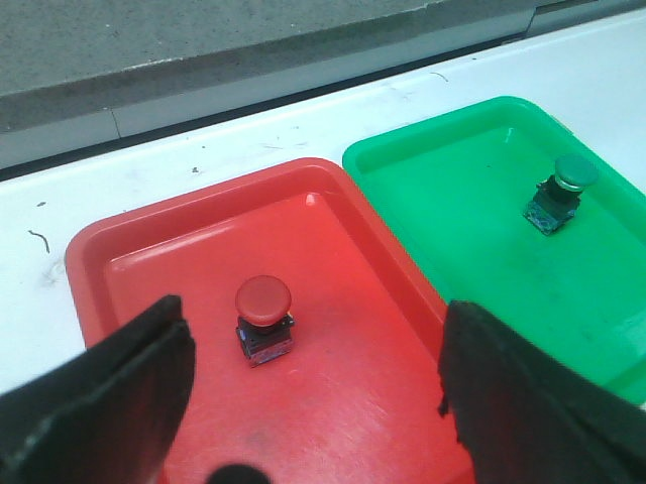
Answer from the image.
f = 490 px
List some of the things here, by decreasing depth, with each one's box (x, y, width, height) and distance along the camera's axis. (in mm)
- green tray: [343, 97, 303, 307], 527 mm
- red tray: [67, 158, 406, 326], 375 mm

